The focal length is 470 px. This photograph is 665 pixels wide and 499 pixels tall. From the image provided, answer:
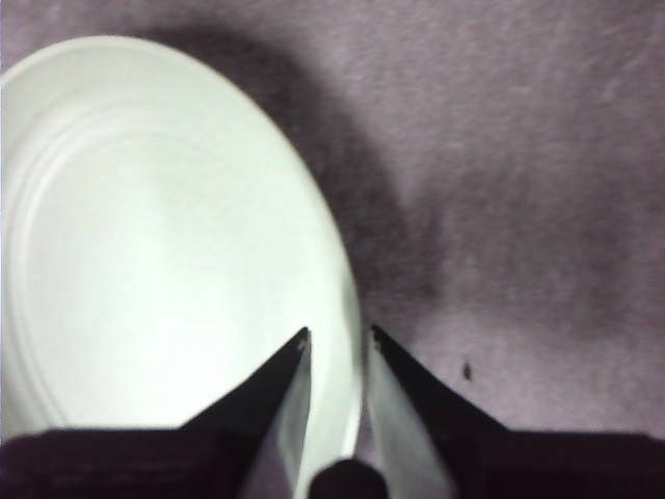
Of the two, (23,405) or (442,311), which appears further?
(23,405)

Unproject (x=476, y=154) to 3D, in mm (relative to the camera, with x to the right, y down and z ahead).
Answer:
(40, -27, 137)

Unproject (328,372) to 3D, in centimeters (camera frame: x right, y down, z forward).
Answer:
(-0.3, 2.8, 10.3)

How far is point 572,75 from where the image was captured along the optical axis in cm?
12.6

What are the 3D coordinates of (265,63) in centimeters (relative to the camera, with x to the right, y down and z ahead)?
(-2.6, -6.3, 16.1)

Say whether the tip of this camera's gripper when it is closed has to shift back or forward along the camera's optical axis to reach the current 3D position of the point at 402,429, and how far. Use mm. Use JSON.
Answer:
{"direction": "back", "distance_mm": 54}

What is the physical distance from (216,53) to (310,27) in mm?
37

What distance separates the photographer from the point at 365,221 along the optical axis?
0.501ft

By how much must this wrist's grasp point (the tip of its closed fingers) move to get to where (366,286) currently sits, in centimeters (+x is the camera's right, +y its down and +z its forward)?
(0.9, -1.3, 2.1)

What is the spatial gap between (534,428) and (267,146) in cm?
11.9

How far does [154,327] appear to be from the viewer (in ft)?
0.595

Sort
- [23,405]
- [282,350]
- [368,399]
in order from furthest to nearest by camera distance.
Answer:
[23,405] → [282,350] → [368,399]

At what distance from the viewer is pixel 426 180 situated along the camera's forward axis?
14.4cm

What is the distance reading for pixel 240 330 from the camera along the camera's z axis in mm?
168

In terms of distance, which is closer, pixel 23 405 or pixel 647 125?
pixel 647 125

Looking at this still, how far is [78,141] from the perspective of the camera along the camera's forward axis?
7.04 inches

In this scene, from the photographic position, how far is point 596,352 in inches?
5.12

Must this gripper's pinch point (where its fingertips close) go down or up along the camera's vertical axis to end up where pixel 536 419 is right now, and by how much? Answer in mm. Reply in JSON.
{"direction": "down", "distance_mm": 24}

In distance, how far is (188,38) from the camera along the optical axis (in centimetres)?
17.3

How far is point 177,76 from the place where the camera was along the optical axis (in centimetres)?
15.3

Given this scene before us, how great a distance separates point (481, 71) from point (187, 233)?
0.113m

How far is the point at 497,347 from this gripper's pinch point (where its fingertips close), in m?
0.048

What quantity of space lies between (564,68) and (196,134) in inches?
4.57

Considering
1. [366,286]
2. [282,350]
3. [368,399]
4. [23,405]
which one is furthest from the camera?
[23,405]

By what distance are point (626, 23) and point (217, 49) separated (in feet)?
0.418

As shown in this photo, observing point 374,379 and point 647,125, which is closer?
point 374,379

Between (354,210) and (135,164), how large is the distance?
86 millimetres
